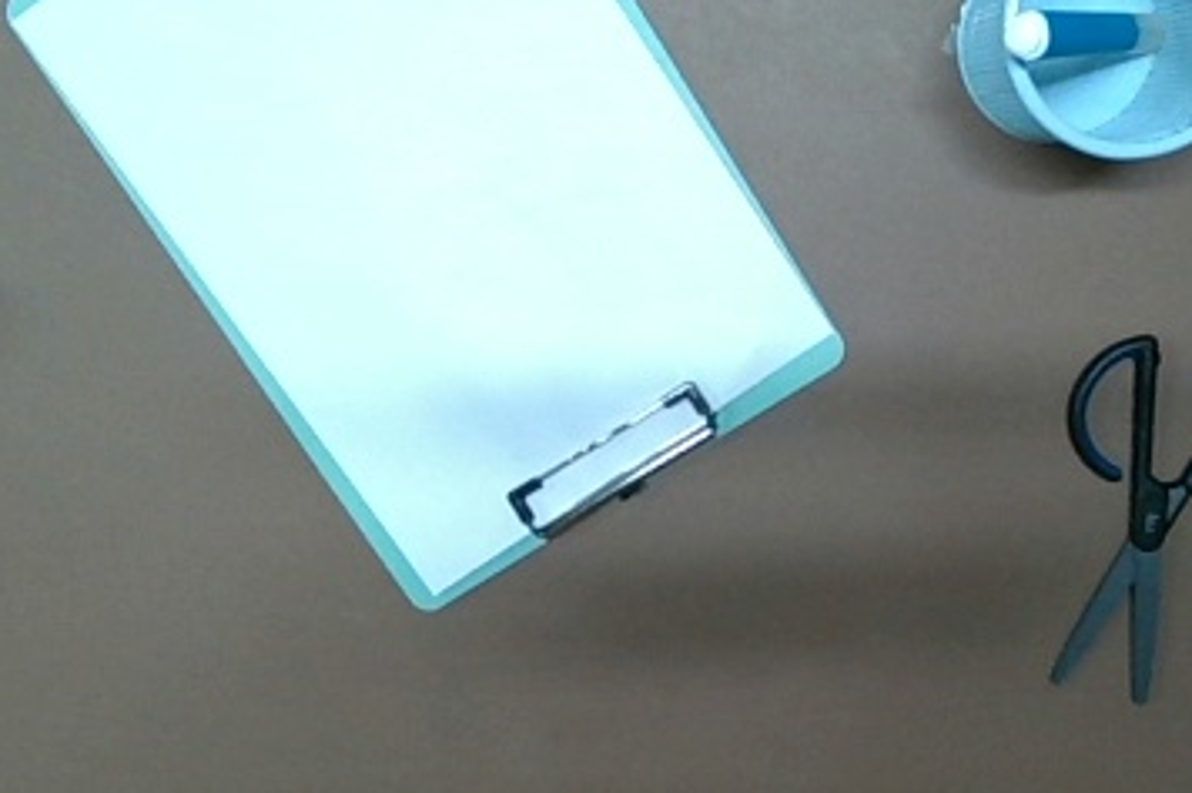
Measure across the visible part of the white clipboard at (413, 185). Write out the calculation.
True span: about 21.9 cm
Endpoints: (219, 320), (646, 24)
Span in the image = sqrt((646 - 219)^2 + (320 - 24)^2) = 520 px
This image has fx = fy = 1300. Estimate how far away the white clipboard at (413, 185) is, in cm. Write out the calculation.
Depth = focal length * true span / span in the image = 1300 * 21.9 / 520 = 54.7 cm
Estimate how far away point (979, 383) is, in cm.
55.3
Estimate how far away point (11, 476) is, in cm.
56.8
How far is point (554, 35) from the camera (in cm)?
52.7
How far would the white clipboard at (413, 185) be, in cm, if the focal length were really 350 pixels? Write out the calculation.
Depth = focal length * true span / span in the image = 350 * 21.9 / 520 = 14.7 cm
